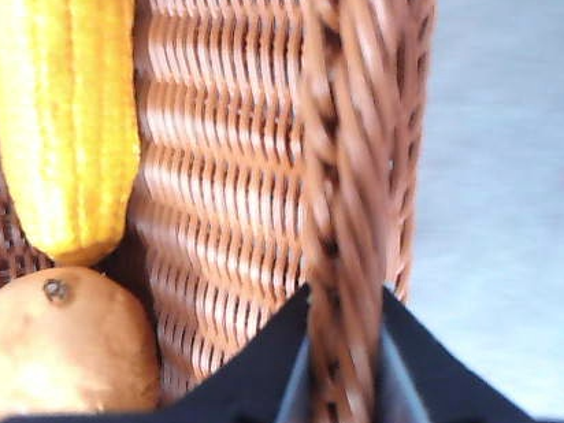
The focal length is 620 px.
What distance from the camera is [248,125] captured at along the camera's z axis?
0.18 m

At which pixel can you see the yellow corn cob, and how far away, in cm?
(59, 58), 19.7 cm

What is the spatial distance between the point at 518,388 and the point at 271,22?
213mm

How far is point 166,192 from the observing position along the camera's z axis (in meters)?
0.21

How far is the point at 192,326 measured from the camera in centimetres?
21.6

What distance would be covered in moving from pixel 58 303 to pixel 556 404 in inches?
8.61

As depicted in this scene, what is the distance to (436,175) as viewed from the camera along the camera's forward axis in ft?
0.92

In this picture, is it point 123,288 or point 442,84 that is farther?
point 442,84

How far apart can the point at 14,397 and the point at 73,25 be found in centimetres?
11.6

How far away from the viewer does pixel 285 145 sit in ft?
0.57

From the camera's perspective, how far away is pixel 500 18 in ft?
0.83

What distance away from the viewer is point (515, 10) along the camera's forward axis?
249 mm

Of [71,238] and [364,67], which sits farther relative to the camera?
[71,238]

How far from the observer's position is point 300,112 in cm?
16.9

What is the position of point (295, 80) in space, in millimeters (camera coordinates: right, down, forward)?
(3, -36, 167)

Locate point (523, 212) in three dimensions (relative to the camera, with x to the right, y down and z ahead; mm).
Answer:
(108, 1, 267)

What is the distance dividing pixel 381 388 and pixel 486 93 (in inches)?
7.98

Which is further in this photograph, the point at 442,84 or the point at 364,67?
the point at 442,84
